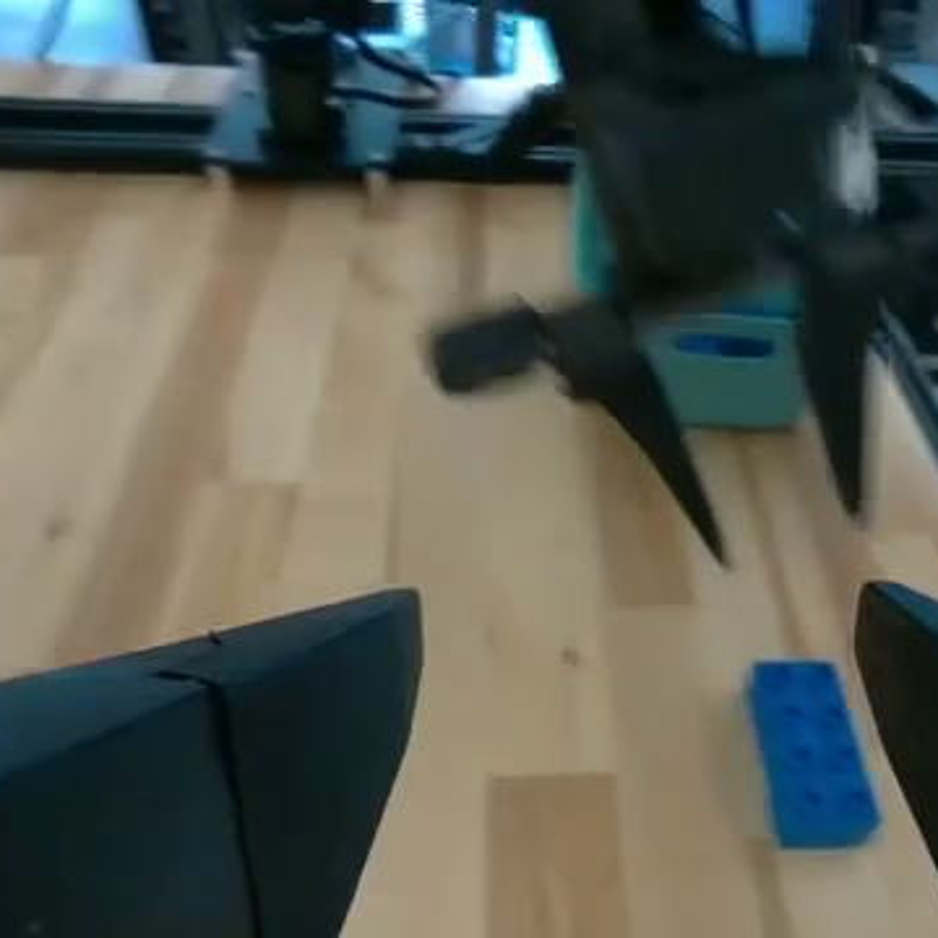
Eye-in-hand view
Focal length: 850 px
Is the blue block at pixel <824, 809> small enough across to fit a 0.9 in opening?
no
Compute the real length of the blue block at pixel <824, 809>.
2.5 in
